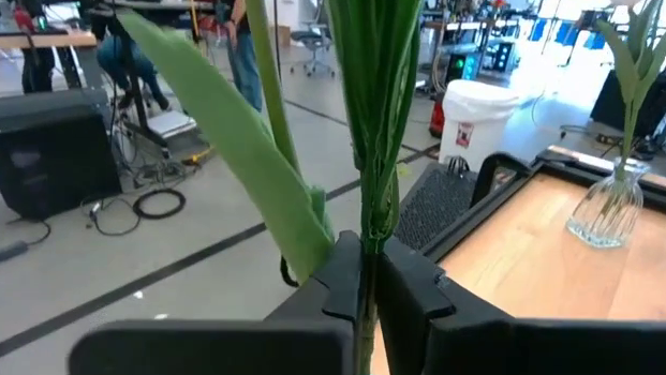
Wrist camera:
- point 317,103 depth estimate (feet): 12.6
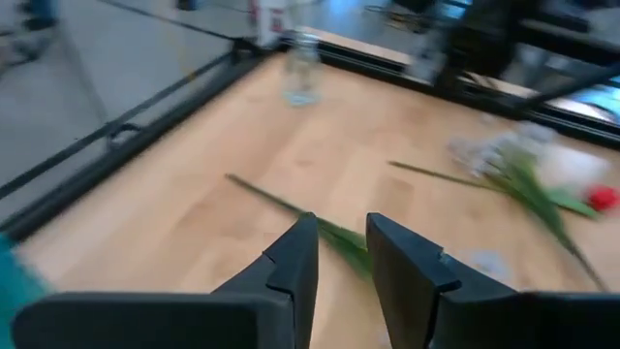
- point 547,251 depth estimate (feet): 1.2
